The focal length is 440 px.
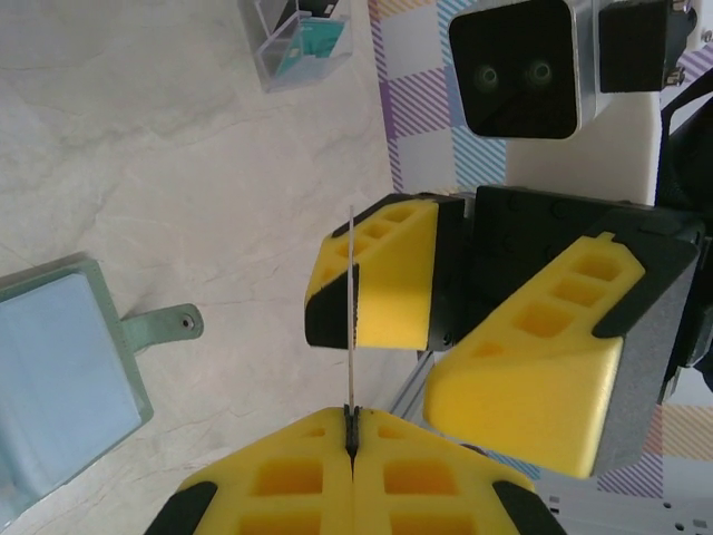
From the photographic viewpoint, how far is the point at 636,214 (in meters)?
0.118

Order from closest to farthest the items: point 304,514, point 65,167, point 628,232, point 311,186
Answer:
point 304,514
point 628,232
point 65,167
point 311,186

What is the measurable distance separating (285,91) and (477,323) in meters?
0.325

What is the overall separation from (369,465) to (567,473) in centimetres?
5.3

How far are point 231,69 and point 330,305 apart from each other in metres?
0.295

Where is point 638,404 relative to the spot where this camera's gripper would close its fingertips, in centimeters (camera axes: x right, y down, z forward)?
(6.7, -0.3, 0.9)

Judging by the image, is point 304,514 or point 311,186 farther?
point 311,186

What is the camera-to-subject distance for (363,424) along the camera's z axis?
0.265 ft

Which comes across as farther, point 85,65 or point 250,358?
point 250,358

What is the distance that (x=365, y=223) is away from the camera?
0.505 feet

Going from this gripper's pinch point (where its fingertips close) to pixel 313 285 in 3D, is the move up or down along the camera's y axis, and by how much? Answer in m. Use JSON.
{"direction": "up", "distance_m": 0.030}

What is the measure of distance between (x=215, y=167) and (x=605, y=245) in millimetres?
285

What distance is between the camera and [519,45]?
0.127 metres

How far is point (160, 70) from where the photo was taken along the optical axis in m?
0.290

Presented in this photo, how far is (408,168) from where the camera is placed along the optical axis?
701 mm

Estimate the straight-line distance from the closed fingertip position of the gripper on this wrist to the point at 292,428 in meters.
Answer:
0.019

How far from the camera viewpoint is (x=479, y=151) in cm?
64.4

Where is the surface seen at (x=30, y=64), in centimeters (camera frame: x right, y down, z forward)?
(-16.2, -10.4, 22.0)

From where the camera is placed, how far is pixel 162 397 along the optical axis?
28.2cm

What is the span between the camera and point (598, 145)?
0.141 m

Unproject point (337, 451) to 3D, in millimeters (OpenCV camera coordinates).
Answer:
(-2, 29, 70)

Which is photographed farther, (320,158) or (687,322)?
(320,158)

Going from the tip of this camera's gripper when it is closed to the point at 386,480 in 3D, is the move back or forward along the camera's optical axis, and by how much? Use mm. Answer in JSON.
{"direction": "back", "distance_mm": 28}

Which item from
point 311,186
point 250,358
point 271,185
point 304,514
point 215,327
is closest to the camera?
point 304,514

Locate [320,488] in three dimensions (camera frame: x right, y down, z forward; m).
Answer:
(-0.004, 0.032, 0.063)

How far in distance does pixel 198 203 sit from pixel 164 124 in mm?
57

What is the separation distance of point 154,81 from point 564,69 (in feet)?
0.847
